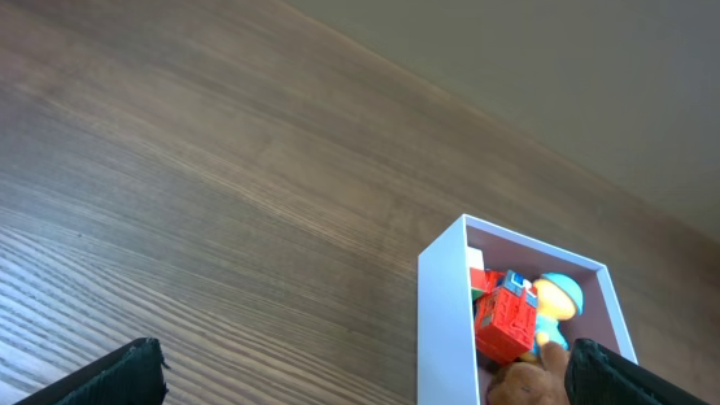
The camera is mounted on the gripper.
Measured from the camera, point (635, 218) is 72.0cm away.
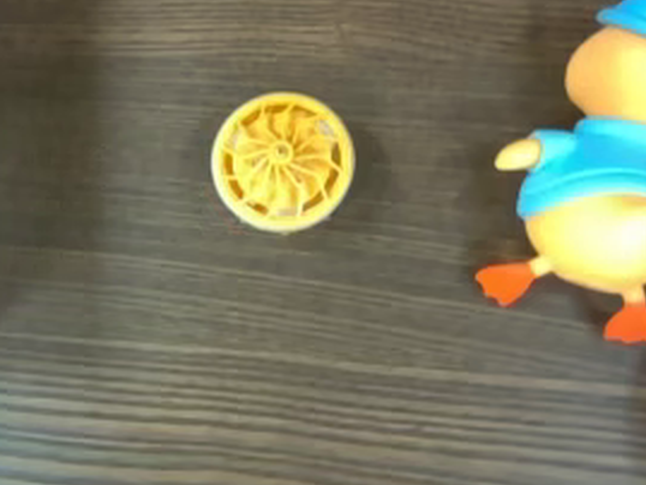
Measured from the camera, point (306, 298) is 30.7cm away.
